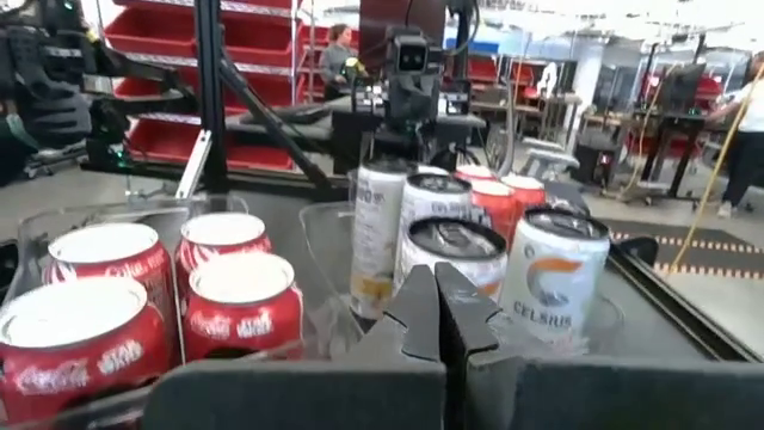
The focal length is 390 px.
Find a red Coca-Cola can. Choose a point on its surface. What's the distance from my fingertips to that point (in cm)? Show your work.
Where the fingertips would meet: at (423, 282), depth ≈ 10.9 cm
Red Coca-Cola can: at (242, 312), depth ≈ 19.8 cm
Ahead = object depth - fingertip depth = 19.8 - 10.9 = 8.9 cm
Right of the fingertips ≈ -8.4 cm
Down from the fingertips ≈ 3.1 cm
Distance = sqrt(ahead^2 + right^2 + down^2) = sqrt(8.9^2 + (-8.4)^2 + 3.1^2) = 12.6 cm
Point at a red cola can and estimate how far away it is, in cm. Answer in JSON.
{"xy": [494, 207], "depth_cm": 43.0}
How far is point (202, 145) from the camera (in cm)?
73.7
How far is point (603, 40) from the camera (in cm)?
405.5
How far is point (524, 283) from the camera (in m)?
0.263
